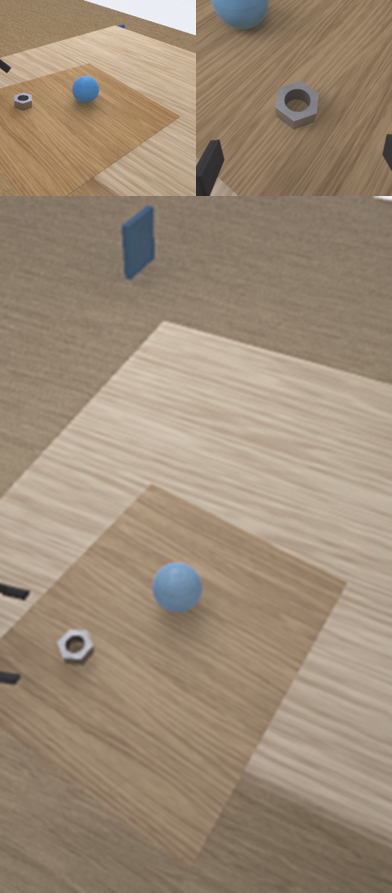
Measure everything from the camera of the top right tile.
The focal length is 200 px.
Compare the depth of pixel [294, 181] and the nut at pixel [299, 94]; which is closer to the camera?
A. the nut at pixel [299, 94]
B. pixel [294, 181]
B
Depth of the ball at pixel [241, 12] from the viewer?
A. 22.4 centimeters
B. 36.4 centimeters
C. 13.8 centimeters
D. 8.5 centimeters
A
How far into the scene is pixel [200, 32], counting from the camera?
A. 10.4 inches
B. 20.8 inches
A
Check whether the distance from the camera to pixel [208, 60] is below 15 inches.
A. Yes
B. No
A
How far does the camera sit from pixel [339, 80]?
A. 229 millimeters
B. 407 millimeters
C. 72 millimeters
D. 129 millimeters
A
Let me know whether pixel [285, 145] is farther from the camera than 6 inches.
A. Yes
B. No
A
